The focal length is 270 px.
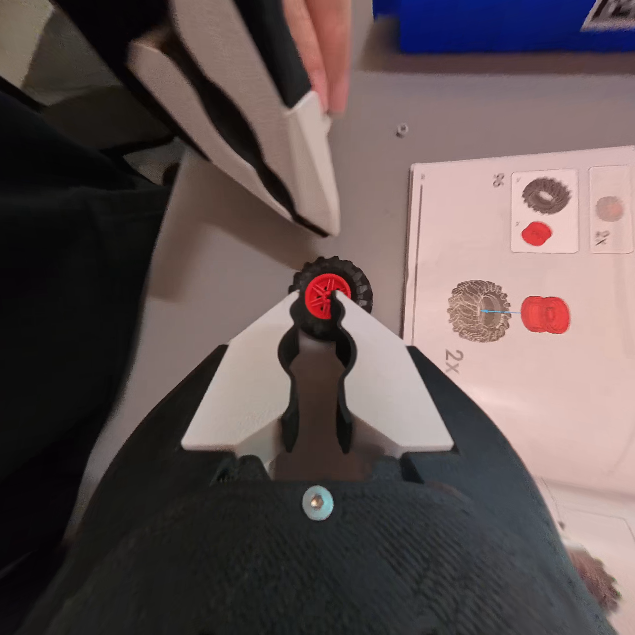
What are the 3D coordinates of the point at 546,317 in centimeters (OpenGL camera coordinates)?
(13.4, 0.0, -15.5)

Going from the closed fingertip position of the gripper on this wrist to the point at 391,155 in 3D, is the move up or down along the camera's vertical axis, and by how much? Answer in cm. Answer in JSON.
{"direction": "up", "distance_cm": 10.7}

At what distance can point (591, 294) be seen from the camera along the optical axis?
0.15m

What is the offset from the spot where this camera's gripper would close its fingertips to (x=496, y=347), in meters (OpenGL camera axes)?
(0.106, -0.032, -0.006)

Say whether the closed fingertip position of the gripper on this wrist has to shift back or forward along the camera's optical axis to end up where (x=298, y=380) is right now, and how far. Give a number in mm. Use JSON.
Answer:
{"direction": "forward", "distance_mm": 40}

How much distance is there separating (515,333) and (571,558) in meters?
0.11

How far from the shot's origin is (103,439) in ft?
0.74

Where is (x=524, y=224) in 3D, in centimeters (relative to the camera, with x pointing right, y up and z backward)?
(13.0, 5.8, -16.7)

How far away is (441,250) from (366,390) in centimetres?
13.7

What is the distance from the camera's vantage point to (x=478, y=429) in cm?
6.7

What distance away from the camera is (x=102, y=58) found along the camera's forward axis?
10.6 centimetres

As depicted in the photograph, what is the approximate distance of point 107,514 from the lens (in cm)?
5.1

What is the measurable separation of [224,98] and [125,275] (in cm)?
17.7

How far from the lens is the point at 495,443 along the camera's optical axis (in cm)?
6.4

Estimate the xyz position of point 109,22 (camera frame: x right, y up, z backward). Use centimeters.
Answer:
(-7.2, 10.1, -9.2)

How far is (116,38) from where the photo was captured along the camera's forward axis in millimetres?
96

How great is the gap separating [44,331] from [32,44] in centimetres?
280.1

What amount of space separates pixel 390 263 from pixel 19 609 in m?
0.37

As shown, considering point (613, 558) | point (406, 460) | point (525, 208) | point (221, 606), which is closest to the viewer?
point (221, 606)

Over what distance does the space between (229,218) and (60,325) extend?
5.54 inches

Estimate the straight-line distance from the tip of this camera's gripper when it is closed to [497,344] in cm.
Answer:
11.1

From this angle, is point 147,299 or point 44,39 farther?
point 44,39

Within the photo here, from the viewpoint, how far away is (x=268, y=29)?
0.07 meters

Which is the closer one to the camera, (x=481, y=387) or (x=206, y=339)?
(x=481, y=387)

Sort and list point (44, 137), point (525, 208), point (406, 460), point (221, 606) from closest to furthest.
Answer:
1. point (221, 606)
2. point (406, 460)
3. point (525, 208)
4. point (44, 137)

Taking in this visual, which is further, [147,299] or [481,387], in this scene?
[147,299]

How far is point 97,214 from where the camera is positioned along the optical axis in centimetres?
20.5
